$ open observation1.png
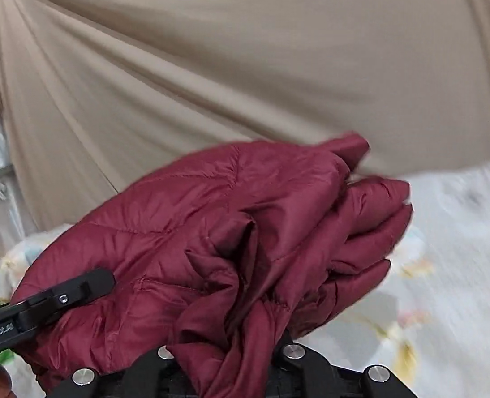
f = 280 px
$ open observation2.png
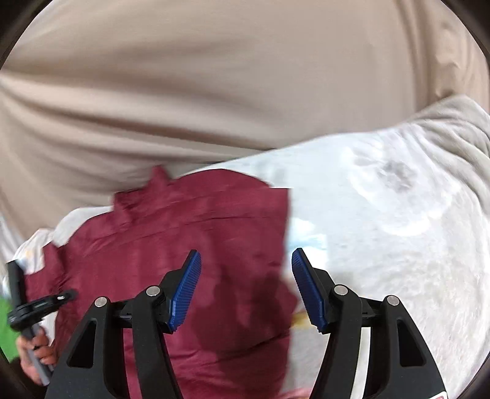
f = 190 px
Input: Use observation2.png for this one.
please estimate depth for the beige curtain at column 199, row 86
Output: 223 millimeters.
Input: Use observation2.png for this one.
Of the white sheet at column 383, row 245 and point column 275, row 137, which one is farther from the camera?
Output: point column 275, row 137
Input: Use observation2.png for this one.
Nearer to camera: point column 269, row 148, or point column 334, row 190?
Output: Point column 334, row 190.
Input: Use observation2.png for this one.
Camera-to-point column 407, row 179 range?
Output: It's about 196 millimeters away.
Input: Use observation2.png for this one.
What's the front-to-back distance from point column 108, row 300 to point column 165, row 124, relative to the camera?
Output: Just about 190 millimeters.
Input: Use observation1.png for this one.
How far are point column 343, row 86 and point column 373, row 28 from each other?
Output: That's roughly 141 millimeters.
